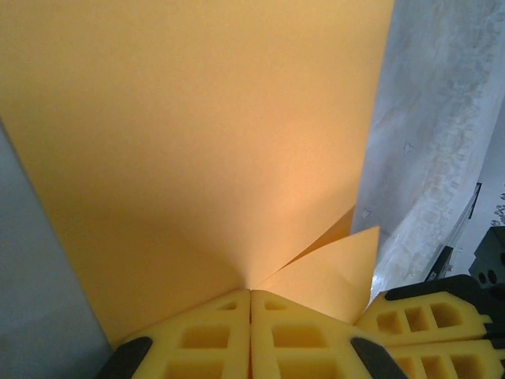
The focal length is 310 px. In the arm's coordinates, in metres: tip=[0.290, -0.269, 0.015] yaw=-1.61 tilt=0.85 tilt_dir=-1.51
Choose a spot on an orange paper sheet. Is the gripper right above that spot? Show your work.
Orange paper sheet: at (197, 142)
Where the gripper would land: (245, 302)
Gap right in the image ≈ -0.015 m
Gap up in the image ≈ 0.052 m
Image right, in the arm's axes = (cos(yaw), sin(yaw)) = (cos(-1.61), sin(-1.61)) = (-0.039, -0.999)
Image up, in the arm's axes = (-sin(yaw), cos(yaw)) = (0.999, -0.039)
Move = gap right × image right + gap up × image up = -0.015 × (-0.039, -0.999) + 0.052 × (0.999, -0.039) = (0.053, 0.013) m
New position = tip + move = (0.290, -0.269) + (0.053, 0.013) = (0.343, -0.256) m
Length of the move = √(0.053² + 0.013²) = 0.055 m
Lined up (within 0.02 m)? 0.055 ≥ 0.02, so no
